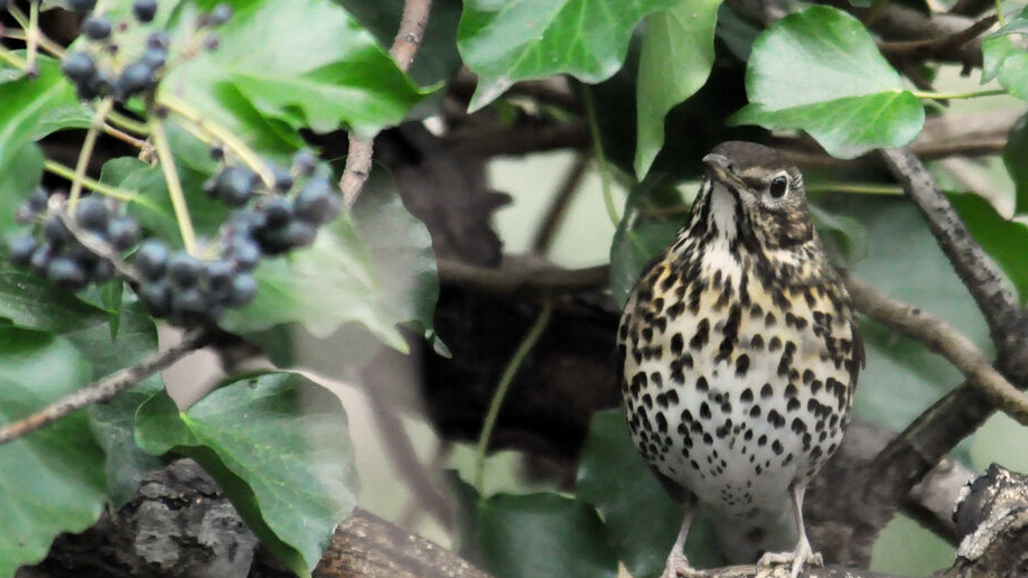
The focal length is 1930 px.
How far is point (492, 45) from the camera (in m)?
0.724
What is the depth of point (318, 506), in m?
0.672
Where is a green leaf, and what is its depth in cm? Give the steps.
Pixel: (287, 62)
Edges: (173, 22), (413, 102)
Apparent span = √((413 − 173)² + (102 − 22)²) = 253 px
Real span ≈ 8.3 cm
Depth = focal length × real span ÷ apparent span = 1930 × 8.3 ÷ 253 = 63.3 cm
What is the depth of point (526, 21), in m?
0.731
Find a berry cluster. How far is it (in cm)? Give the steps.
Pixel: (236, 242)
Edges: (150, 309), (321, 178)
Apparent span = √((321 − 150)² + (309 − 178)²) = 215 px
Real span ≈ 6.3 cm
Depth = focal length × real span ÷ apparent span = 1930 × 6.3 ÷ 215 = 56.6 cm
